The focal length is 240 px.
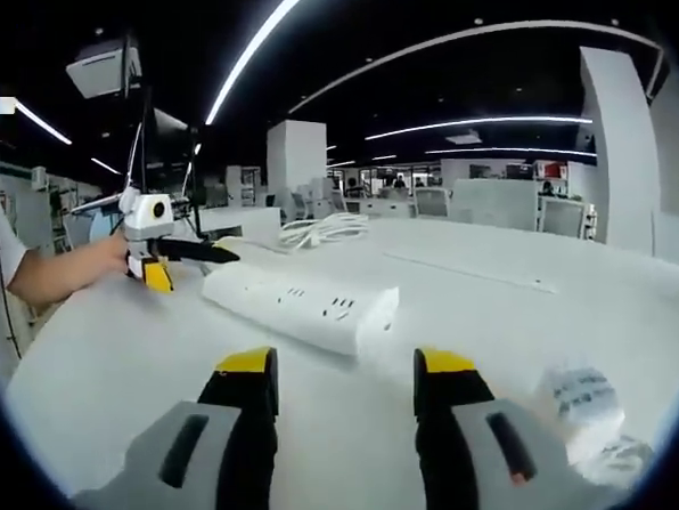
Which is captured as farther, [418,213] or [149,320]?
[418,213]

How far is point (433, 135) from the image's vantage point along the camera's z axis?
14.046 feet

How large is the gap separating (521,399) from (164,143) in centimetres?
194.3

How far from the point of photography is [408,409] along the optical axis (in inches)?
4.16

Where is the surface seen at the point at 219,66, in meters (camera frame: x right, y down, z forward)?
(-1.615, -2.457, 2.143)

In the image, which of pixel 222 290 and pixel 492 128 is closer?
pixel 222 290

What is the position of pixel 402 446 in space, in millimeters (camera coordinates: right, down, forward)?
(28, 89, 82)

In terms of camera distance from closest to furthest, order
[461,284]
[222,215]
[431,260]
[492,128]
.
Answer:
[461,284]
[431,260]
[222,215]
[492,128]

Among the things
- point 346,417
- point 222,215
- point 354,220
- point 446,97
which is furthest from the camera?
point 446,97

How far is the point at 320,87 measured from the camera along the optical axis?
3.176m

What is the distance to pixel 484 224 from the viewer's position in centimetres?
101.2

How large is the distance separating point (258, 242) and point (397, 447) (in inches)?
22.58

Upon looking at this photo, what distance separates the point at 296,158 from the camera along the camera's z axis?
4.270 metres

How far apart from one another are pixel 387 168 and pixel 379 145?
57.4cm

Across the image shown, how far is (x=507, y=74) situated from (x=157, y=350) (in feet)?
12.792

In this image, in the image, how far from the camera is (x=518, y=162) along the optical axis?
3.423 meters

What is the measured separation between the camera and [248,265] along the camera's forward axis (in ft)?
0.893

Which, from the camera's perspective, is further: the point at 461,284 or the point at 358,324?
the point at 461,284

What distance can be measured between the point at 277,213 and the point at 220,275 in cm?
213.9

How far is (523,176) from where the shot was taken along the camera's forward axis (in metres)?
3.296

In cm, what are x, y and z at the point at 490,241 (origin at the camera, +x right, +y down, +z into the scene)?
(37.2, -3.1, 51.0)

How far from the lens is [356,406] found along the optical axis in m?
0.111

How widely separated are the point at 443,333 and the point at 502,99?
435.0 centimetres
